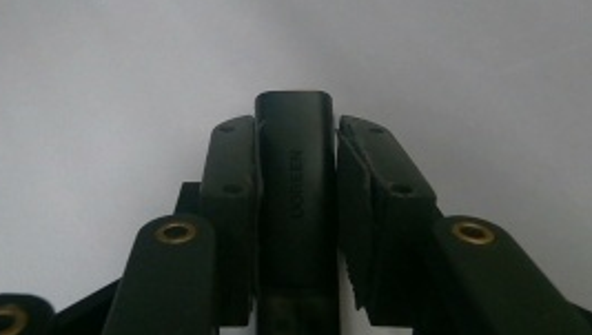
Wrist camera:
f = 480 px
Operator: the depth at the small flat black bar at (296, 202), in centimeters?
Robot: Close to 9.2 cm.
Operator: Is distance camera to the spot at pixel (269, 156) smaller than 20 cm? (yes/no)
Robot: yes
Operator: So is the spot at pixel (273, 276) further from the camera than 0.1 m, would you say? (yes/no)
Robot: no
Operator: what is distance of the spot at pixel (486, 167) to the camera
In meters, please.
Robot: The spot at pixel (486, 167) sits about 0.118 m away.
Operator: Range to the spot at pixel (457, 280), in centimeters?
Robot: I'd say 6.5 cm.
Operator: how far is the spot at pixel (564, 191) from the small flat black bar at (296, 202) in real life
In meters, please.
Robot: Roughly 0.067 m.
